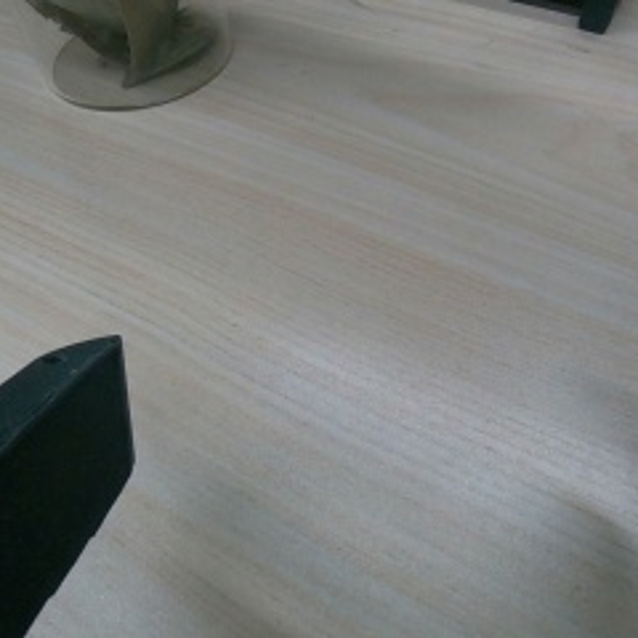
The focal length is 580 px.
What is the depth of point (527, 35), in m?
0.203
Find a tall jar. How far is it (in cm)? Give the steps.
Location: (126, 51)
Edge pixels: (35, 54), (227, 54)
Span in the image = 227 - 35 = 192 px
Actual span: about 6.1 cm
Depth = focal length * actual span / span in the image = 580 * 6.1 / 192 = 18.4 cm
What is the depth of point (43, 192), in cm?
16.3
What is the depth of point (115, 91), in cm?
18.4
